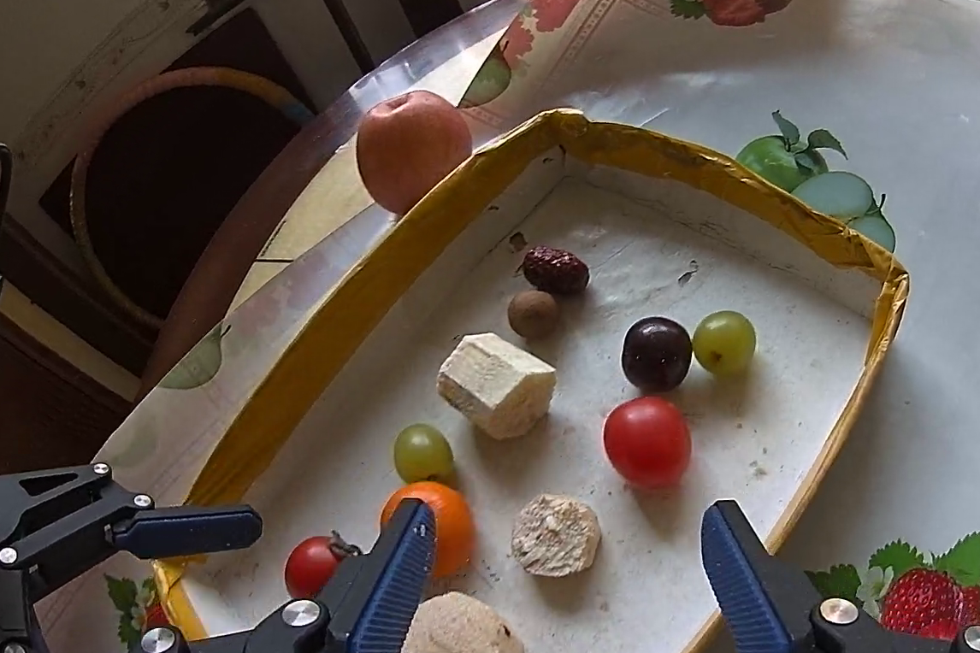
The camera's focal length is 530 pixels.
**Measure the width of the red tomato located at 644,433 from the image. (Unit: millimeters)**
The red tomato located at 644,433: about 30 mm.

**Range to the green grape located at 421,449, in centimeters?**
19.7 cm.

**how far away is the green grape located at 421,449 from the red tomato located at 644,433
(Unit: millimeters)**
Close to 86 mm.

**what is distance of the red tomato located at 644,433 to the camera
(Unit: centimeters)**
It's roughly 17.1 cm from the lens.

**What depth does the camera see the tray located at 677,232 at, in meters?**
It's about 0.234 m away.

